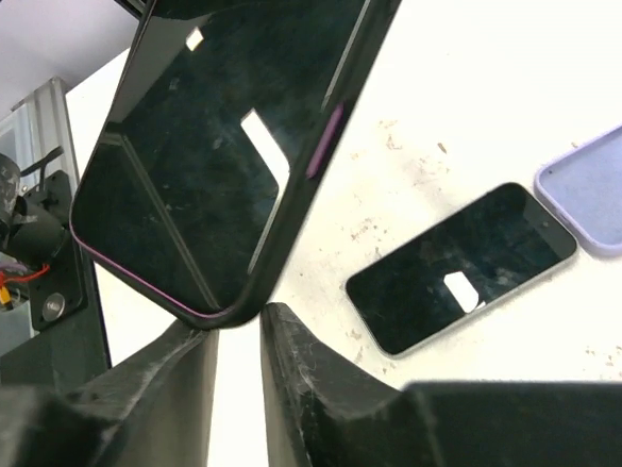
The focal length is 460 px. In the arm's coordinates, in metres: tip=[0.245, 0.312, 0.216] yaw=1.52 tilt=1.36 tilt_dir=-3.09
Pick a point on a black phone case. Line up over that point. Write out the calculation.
Black phone case: at (301, 188)
Going straight down, the gripper lands at: (237, 311)
Gap right in the picture ≈ 0.035 m
Gap up in the picture ≈ 0.013 m
Picture right, in the arm's axes = (cos(yaw), sin(yaw)) = (cos(1.52), sin(1.52)) = (0.051, 0.999)
Picture up, in the arm's axes = (-sin(yaw), cos(yaw)) = (-0.999, 0.051)
Move = gap right × picture right + gap up × picture up = 0.035 × (0.051, 0.999) + 0.013 × (-0.999, 0.051) = (-0.011, 0.036) m
Goal = tip + move = (0.245, 0.312) + (-0.011, 0.036) = (0.234, 0.348) m
Distance to move = √((-0.011)² + 0.036²) = 0.038 m
Lined up before moving (within 0.02 m)? 0.038 ≥ 0.02, so no
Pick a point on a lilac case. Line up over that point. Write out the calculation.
Lilac case: at (620, 188)
Going straight down, the gripper lands at: (237, 311)
Gap right in the picture ≈ 0.182 m
Gap up in the picture ≈ 0.122 m
Picture right, in the arm's axes = (cos(yaw), sin(yaw)) = (cos(1.52), sin(1.52)) = (0.051, 0.999)
Picture up, in the arm's axes = (-sin(yaw), cos(yaw)) = (-0.999, 0.051)
Move = gap right × picture right + gap up × picture up = 0.182 × (0.051, 0.999) + 0.122 × (-0.999, 0.051) = (-0.113, 0.188) m
Goal = tip + move = (0.245, 0.312) + (-0.113, 0.188) = (0.132, 0.500) m
Distance to move = √((-0.113)² + 0.188²) = 0.219 m
Lined up before moving (within 0.02 m)? 0.219 ≥ 0.02, so no
